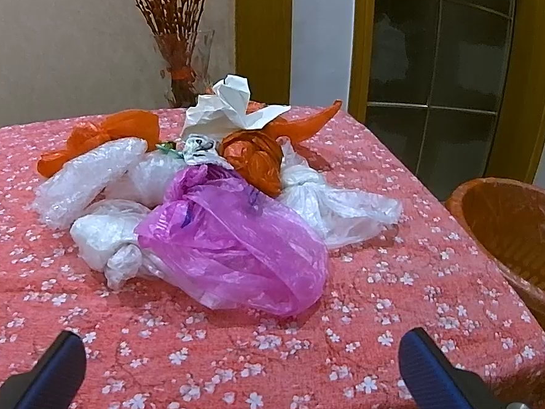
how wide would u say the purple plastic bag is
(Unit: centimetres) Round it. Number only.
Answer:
13
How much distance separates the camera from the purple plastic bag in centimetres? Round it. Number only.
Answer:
25
